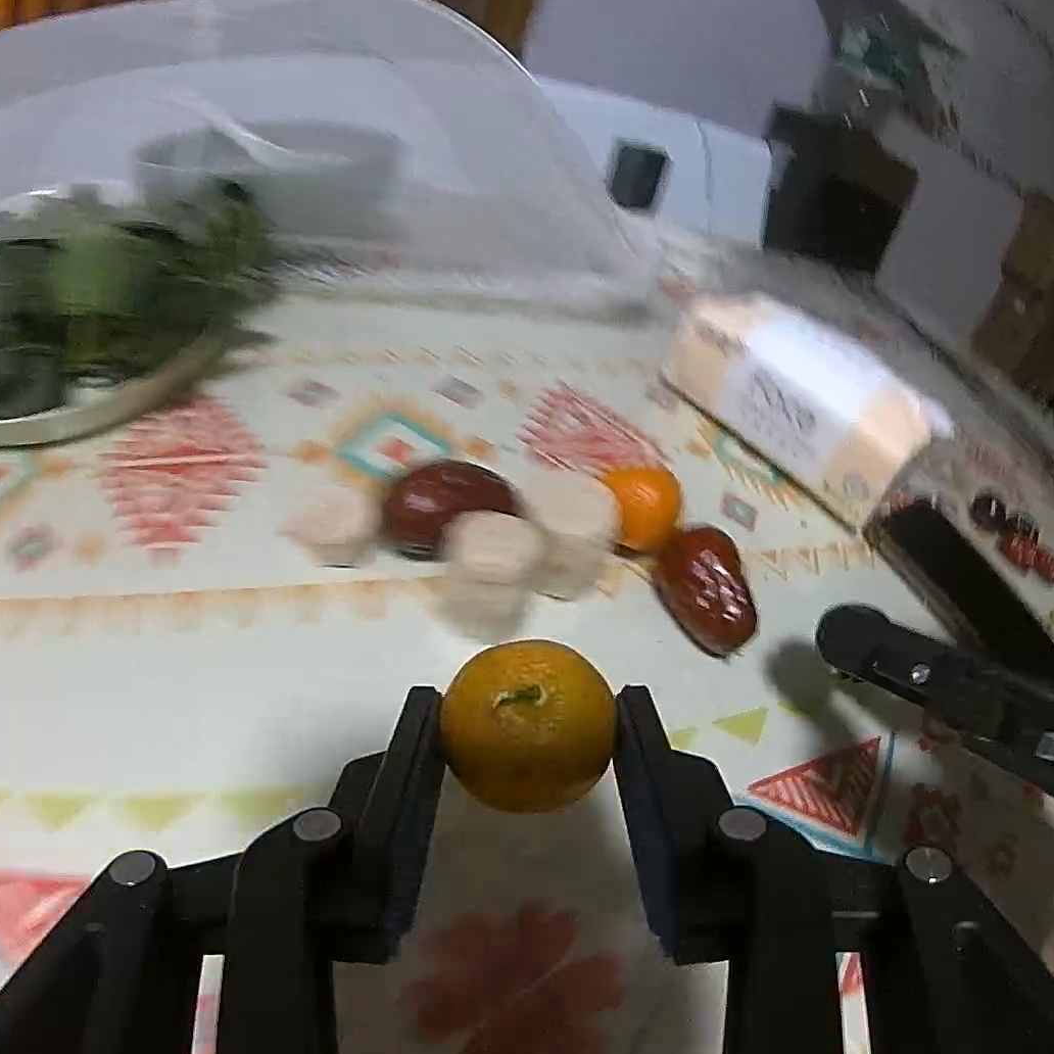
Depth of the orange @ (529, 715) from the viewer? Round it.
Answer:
Approximately 4 inches.
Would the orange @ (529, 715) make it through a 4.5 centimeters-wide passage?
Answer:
yes
